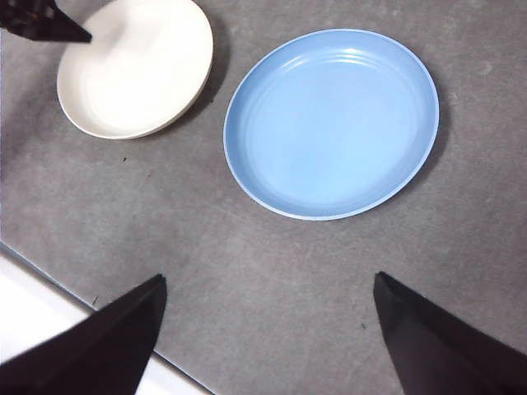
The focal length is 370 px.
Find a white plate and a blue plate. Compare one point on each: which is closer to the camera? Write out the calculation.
White plate: at (127, 84), depth ≈ 45.6 cm
Blue plate: at (332, 121), depth ≈ 36.8 cm
Comparison: 36.8 < 45.6
Closer: blue plate
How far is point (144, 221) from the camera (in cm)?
39.6
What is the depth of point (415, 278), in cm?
30.3
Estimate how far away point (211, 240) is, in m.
0.367
